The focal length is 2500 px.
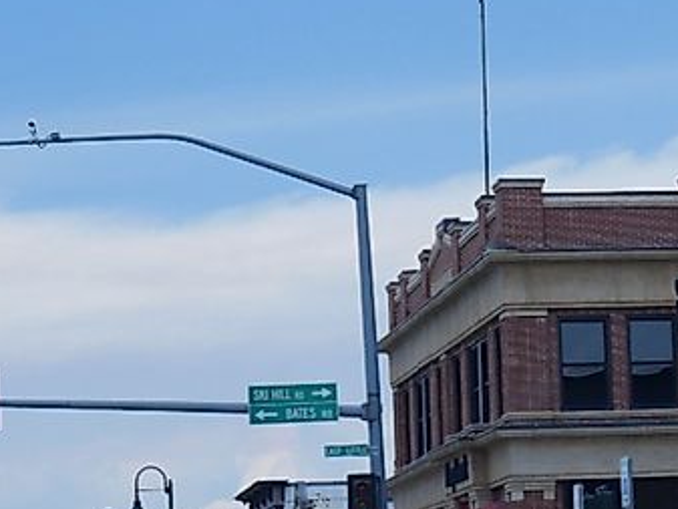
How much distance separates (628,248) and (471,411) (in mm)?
6415

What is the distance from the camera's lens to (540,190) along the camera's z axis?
5594cm

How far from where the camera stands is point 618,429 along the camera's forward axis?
55.6 metres

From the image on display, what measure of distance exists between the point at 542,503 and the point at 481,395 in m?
3.88

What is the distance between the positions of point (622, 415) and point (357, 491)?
57.7 feet

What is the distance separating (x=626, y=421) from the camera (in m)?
55.7

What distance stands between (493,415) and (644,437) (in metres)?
3.45

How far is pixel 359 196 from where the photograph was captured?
1573 inches

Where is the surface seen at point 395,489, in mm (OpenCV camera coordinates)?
(1598, 6679, 70985)

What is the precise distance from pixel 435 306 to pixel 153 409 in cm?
2235

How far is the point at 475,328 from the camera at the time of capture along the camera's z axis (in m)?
58.4

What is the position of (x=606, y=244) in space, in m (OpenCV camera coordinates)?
(5.98, -0.23, 55.80)

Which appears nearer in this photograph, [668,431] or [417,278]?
[668,431]

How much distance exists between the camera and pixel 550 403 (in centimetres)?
5567

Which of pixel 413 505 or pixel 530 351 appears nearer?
pixel 530 351

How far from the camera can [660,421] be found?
55.9 metres

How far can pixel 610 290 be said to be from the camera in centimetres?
5588

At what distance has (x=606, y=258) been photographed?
5551 centimetres

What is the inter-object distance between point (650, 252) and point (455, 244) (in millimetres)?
6467

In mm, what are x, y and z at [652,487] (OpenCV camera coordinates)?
(7062, 5252, 56151)

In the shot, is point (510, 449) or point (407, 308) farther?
point (407, 308)
